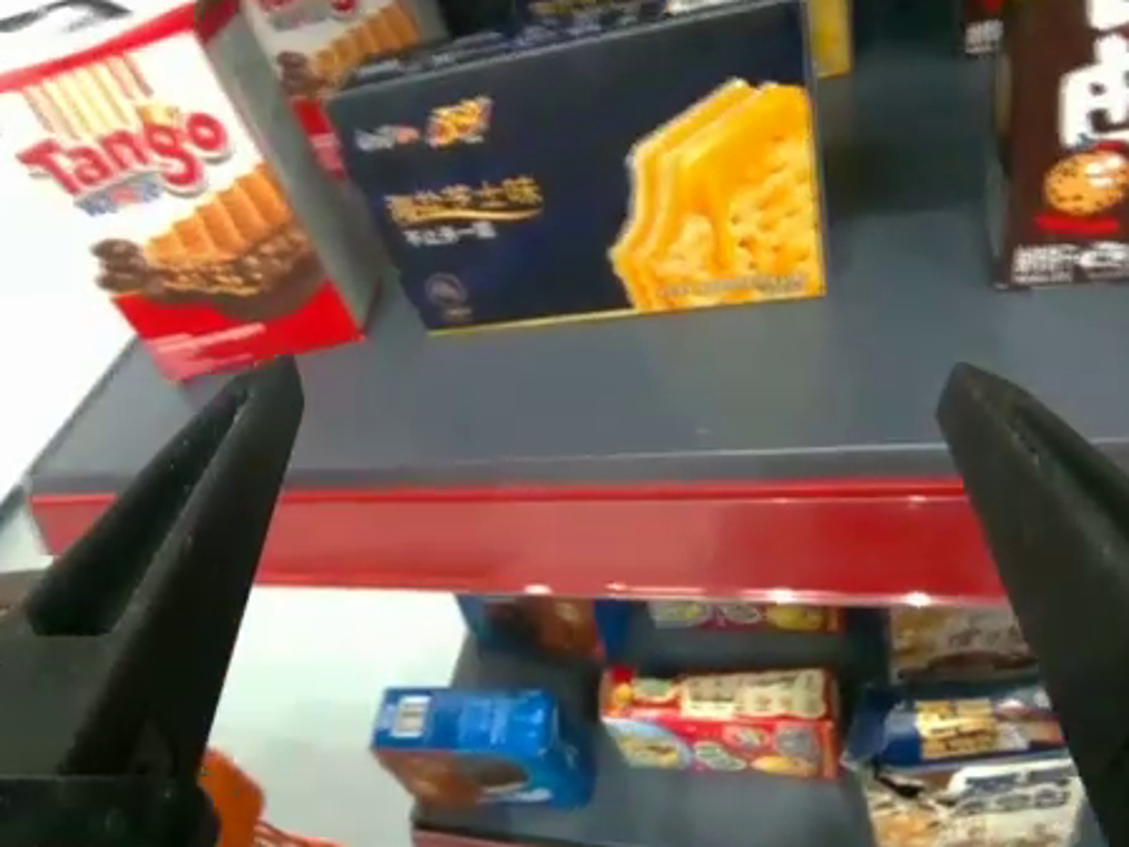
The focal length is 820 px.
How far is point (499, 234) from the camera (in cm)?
30.3
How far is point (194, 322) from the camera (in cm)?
35.5
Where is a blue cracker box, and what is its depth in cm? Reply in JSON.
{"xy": [473, 747], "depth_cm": 56.3}
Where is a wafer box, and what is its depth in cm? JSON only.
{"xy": [139, 119], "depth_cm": 29.3}
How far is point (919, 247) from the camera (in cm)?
29.7
